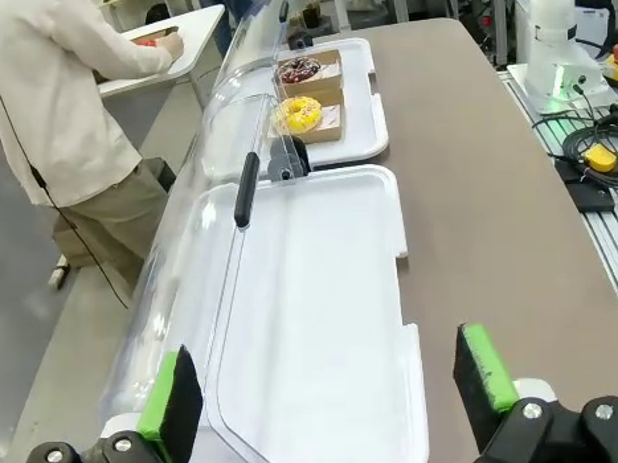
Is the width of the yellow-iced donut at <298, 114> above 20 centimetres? No
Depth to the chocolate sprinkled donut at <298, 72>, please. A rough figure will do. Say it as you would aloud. Ninety-four centimetres
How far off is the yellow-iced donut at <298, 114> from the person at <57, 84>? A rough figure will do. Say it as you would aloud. Fifty centimetres
